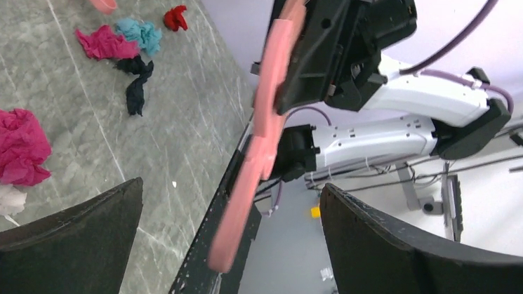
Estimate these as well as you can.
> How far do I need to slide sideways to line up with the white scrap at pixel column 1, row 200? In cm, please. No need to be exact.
My estimate is 18 centimeters to the left.
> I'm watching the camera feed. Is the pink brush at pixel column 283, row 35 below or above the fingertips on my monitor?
In the picture, the pink brush at pixel column 283, row 35 is above the fingertips.
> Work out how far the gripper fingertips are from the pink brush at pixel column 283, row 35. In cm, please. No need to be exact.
It measures 10 centimeters.
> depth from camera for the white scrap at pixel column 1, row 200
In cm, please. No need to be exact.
The white scrap at pixel column 1, row 200 sits about 23 centimeters away.
